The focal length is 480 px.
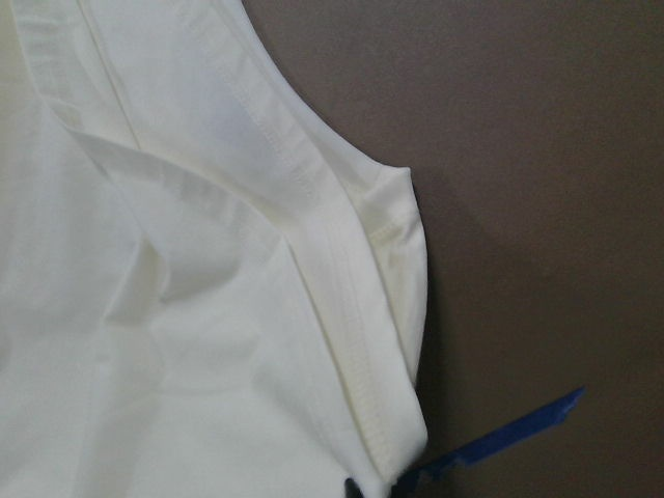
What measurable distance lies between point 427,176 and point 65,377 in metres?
0.247

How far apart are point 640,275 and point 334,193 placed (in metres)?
0.143

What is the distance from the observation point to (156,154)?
270 millimetres

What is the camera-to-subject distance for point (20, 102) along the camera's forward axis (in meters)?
0.300

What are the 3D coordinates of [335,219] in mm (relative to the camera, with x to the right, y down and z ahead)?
(1, -14, 232)

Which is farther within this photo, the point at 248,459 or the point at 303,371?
the point at 248,459

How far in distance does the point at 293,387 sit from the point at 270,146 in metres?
0.123

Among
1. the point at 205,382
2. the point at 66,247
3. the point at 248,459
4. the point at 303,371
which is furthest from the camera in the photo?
the point at 66,247

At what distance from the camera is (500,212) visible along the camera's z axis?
0.229 metres

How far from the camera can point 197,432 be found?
0.816 feet

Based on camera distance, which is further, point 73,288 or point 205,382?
point 73,288

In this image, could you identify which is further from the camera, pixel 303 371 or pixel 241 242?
pixel 241 242

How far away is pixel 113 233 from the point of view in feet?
0.932

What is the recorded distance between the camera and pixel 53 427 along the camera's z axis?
0.952ft

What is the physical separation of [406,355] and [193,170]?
150 mm

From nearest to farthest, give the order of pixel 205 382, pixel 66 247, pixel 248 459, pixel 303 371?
pixel 303 371, pixel 248 459, pixel 205 382, pixel 66 247

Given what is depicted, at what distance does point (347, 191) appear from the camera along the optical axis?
0.240 metres

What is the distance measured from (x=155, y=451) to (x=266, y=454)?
72 millimetres

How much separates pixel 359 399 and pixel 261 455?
0.077 meters

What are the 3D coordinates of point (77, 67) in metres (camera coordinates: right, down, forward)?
(-0.155, -0.109, 0.291)

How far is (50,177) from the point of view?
0.297 metres

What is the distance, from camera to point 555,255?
221 mm

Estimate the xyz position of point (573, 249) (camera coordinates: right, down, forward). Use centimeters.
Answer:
(10.9, 0.1, 21.9)
